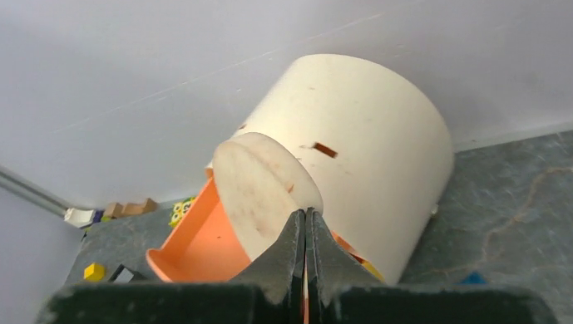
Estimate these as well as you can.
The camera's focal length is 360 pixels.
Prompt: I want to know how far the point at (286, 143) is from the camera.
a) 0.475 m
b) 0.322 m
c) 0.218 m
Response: b

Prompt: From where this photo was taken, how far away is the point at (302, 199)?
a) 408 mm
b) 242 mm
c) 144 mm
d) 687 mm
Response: c

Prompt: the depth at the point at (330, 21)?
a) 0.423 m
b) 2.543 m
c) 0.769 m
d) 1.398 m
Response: a

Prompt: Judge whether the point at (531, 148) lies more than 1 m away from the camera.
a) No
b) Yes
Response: a

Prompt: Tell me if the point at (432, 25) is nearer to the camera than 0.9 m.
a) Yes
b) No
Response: a

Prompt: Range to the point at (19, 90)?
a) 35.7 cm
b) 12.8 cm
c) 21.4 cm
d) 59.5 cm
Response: d

